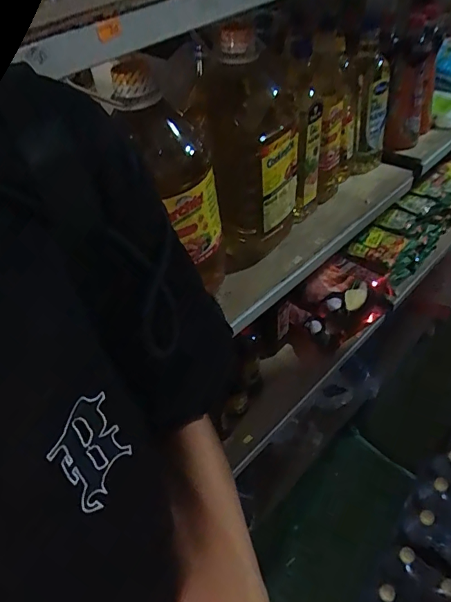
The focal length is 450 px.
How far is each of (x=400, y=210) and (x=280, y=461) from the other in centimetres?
84.4

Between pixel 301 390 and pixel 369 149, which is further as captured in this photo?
pixel 301 390

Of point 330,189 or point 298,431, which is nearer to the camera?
point 330,189

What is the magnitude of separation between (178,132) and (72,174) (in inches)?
14.83

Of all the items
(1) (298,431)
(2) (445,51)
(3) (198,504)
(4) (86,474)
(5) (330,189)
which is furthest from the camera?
(1) (298,431)

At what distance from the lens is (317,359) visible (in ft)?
3.776

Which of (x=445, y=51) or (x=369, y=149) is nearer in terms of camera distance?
(x=369, y=149)

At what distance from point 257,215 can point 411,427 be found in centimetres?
110.7

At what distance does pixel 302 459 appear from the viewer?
1.333 meters

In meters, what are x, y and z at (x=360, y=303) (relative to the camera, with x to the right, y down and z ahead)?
(0.341, 0.006, 1.151)

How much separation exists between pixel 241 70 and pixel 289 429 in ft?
3.625

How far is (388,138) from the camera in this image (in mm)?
969

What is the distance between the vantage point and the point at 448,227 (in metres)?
1.475

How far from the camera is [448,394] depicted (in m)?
1.458

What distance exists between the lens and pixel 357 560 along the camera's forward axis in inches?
42.90

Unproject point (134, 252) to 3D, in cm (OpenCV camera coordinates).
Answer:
(-5.1, -2.7, 25.5)

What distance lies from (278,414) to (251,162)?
744 millimetres

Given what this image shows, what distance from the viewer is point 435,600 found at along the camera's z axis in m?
0.989

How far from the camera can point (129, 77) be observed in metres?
0.501

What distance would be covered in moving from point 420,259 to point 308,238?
0.663m

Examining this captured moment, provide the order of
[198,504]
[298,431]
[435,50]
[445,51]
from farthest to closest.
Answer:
[298,431] > [445,51] > [435,50] > [198,504]

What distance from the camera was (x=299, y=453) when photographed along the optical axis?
53.16 inches

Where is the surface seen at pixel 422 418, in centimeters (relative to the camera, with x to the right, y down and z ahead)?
(64.6, 38.3, 148.3)
